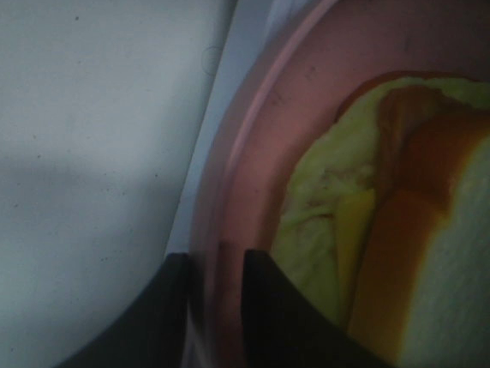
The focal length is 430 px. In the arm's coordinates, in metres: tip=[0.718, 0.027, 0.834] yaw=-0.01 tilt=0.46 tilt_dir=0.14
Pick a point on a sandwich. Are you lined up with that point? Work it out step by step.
Sandwich: pixel (387, 241)
Going straight down, the gripper lands at: (127, 187)
Gap right in the picture: about 0.069 m
Gap up in the picture: about -0.001 m
Picture right, in the arm's axes = (cos(yaw), sin(yaw)) = (cos(-0.01), sin(-0.01)) = (1.000, -0.010)
Picture up, in the arm's axes = (-sin(yaw), cos(yaw)) = (0.010, 1.000)
Move = gap right * picture right + gap up * picture up = 0.069 * (1.000, -0.010) + (-0.001) * (0.010, 1.000) = (0.069, -0.002) m
New position = tip + move = (0.718, 0.027) + (0.069, -0.002) = (0.787, 0.025) m
Length of the move = sqrt(0.069^2 + (-0.002)^2) = 0.069 m
Lined up (within 0.02 m)? 0.069 >= 0.02, so no
